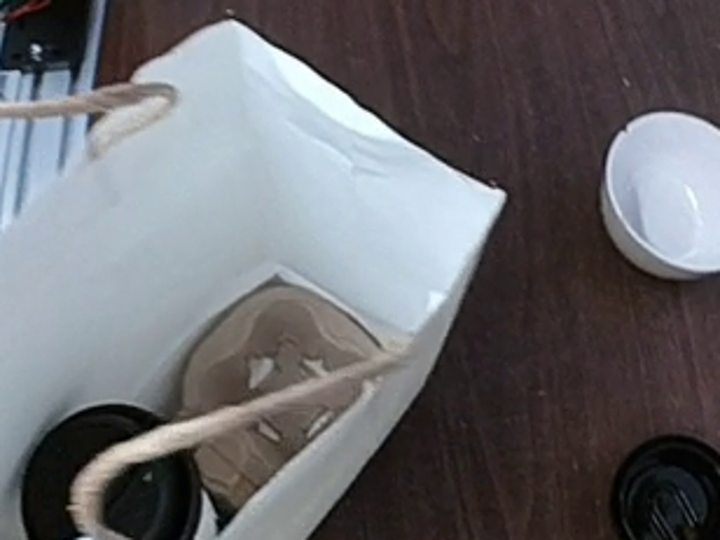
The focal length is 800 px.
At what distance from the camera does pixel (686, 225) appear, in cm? About 52.3 centimetres.
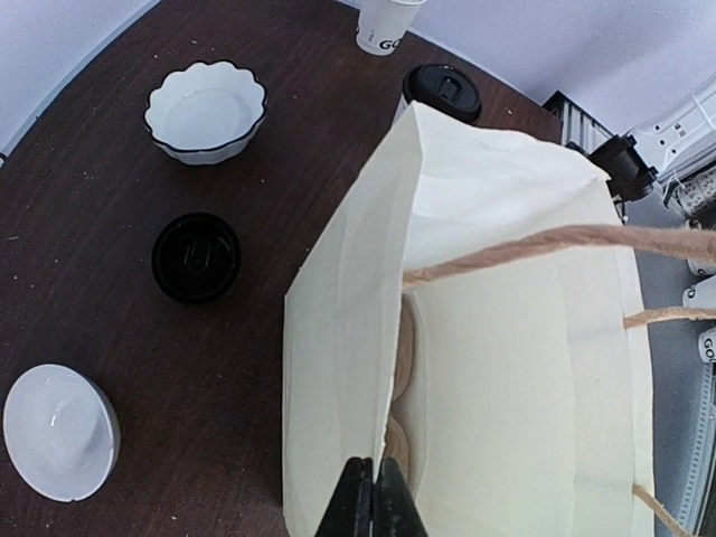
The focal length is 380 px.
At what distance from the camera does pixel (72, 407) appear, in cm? About 26.2 centimetres.
